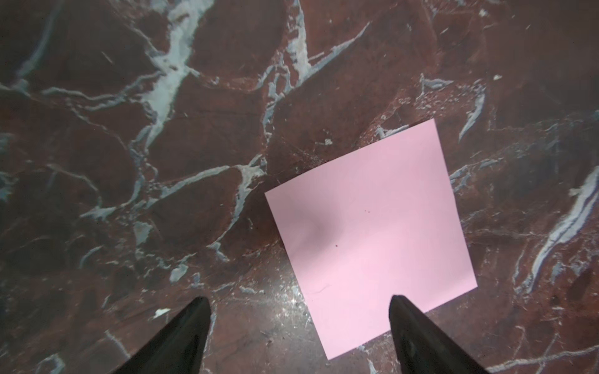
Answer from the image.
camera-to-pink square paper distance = 14 cm
